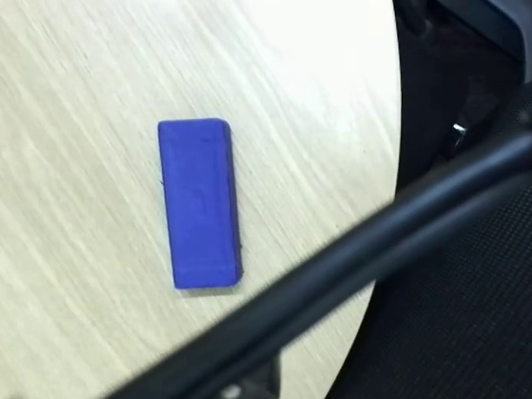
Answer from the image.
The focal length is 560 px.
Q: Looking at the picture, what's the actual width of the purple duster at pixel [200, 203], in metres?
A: Roughly 0.053m.
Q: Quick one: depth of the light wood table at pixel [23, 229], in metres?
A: It's about 0.438m away.
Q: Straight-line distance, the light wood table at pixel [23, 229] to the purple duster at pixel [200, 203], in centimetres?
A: It comes to 14.7cm.
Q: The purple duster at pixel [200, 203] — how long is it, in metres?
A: Probably 0.125m.
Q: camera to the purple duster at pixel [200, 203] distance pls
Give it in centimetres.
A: That's 41.5cm.
